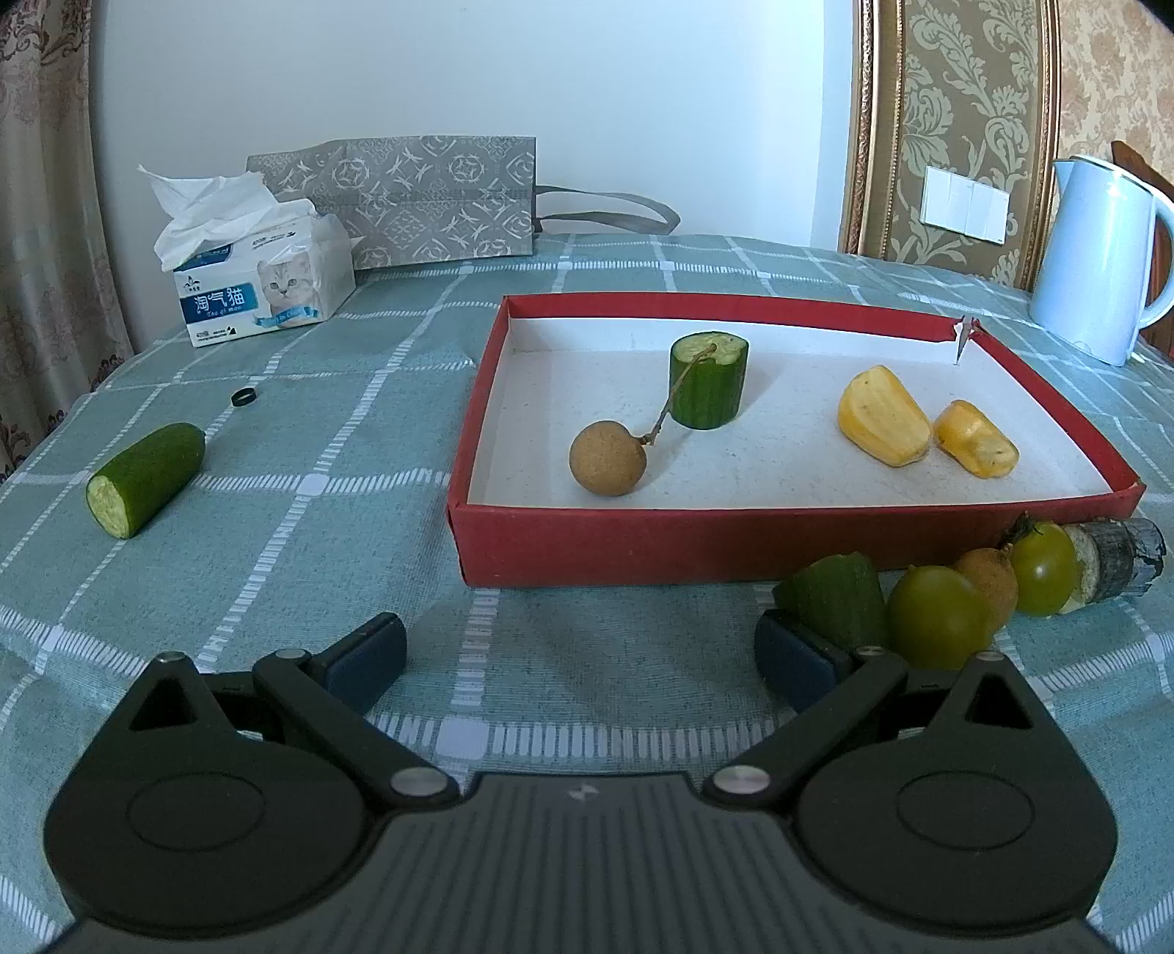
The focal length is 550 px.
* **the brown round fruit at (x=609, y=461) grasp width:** 2.8 cm
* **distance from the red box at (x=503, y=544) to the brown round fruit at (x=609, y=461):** 5.7 cm
